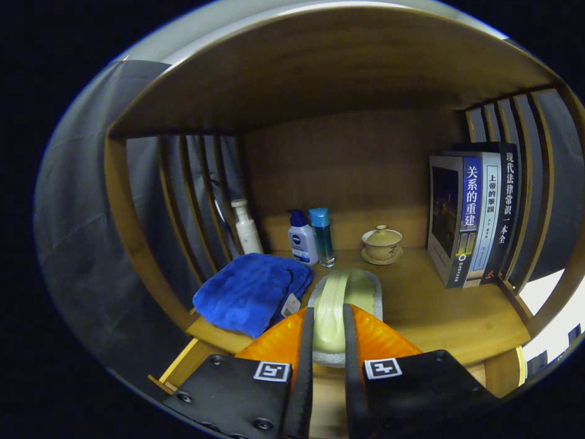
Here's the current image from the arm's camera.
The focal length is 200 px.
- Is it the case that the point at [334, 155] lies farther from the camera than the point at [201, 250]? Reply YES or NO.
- YES
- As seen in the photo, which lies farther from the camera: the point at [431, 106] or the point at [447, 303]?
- The point at [431, 106]
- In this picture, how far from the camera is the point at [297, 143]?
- 444 mm
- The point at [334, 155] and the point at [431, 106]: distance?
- 260 mm
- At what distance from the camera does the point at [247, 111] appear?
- 314 mm
